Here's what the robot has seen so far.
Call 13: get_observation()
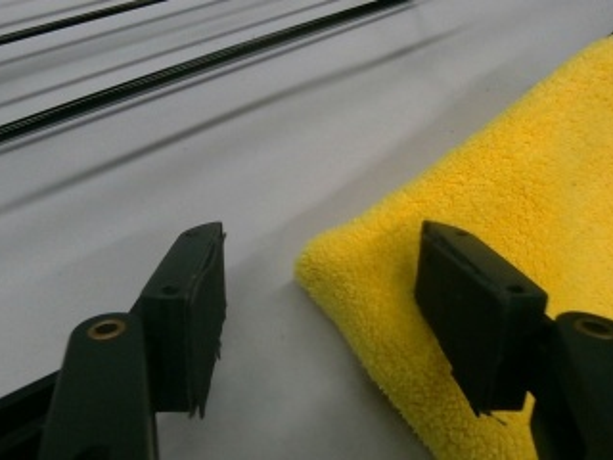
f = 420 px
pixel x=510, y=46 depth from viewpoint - 0.197 m
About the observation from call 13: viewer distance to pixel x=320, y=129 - 0.154 m
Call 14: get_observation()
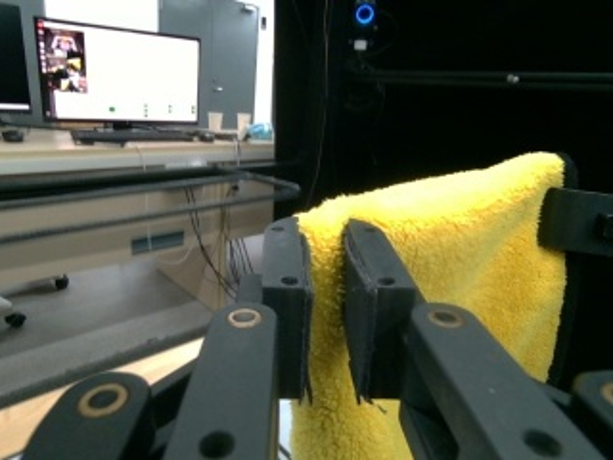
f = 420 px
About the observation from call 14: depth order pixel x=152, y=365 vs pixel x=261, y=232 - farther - pixel x=261, y=232
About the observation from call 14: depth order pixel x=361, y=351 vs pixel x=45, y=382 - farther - pixel x=45, y=382
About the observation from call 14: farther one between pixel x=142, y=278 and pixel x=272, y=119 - pixel x=142, y=278
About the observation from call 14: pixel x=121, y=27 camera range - 1.532 m
